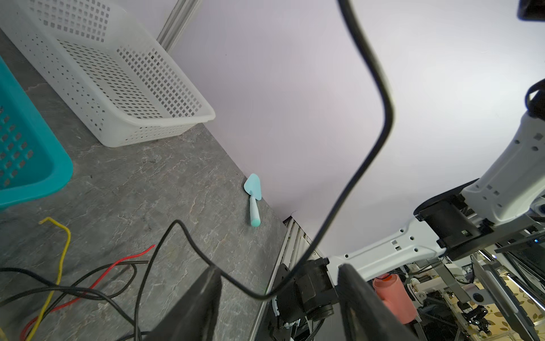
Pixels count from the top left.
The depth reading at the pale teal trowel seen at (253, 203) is 0.55 m.
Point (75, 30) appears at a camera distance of 0.42 m.
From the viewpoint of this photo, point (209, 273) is 0.08 m away.
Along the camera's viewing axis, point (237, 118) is 0.68 m out.
